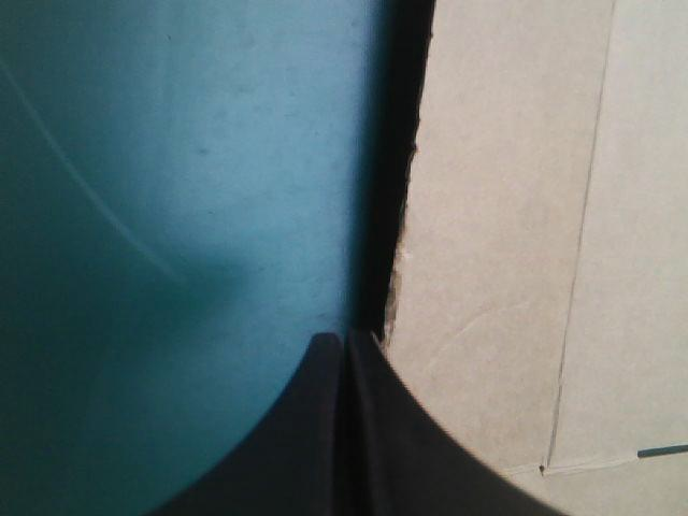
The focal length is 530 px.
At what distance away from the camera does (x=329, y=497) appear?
0.061 meters

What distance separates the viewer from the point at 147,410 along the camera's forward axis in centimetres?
15.8

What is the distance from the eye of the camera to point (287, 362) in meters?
0.173

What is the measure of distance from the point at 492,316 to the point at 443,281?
29 millimetres

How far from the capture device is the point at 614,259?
0.232 m

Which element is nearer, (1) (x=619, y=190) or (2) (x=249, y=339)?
(2) (x=249, y=339)

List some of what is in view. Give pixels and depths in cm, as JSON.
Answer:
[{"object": "box", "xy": [495, 215], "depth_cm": 20.2}]

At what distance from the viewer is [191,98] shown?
0.496 ft

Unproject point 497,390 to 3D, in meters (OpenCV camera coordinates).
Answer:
(0.063, 0.064, 0.214)

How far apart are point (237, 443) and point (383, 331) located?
0.060m

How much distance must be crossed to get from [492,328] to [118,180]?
14.5 centimetres

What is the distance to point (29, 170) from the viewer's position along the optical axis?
0.140 m

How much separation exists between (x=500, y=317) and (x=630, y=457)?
0.111 meters

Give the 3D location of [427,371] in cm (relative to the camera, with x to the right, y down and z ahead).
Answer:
(3.2, 5.2, 19.6)

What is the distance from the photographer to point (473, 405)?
0.207 metres

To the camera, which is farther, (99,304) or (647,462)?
(647,462)

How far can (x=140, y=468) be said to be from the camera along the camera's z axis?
0.160 metres
